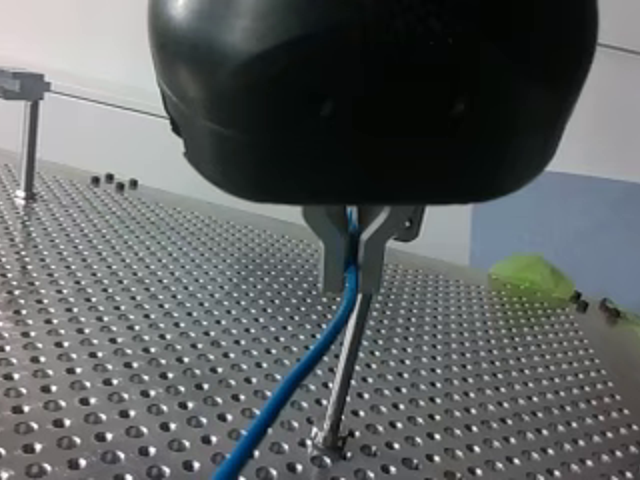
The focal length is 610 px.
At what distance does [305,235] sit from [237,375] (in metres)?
0.325

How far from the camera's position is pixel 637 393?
0.421m

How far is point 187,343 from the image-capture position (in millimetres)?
350

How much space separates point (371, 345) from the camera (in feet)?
1.322

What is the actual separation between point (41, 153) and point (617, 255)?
3.498ft

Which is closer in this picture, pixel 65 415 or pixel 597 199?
pixel 65 415

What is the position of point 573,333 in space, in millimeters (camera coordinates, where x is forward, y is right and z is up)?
(516, 212, -78)

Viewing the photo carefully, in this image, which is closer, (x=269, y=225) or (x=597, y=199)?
(x=269, y=225)

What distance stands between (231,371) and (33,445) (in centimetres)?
11.2

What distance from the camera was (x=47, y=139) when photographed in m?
1.223

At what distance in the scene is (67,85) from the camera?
3.978 feet

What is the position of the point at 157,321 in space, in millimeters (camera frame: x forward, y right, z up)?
(369, -100, -50)

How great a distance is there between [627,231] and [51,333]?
0.811 metres

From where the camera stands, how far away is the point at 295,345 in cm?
37.7

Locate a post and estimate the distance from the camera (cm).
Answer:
(343, 391), 27.9 cm

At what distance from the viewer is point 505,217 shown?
90.2cm

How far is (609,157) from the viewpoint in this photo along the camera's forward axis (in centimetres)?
122.3
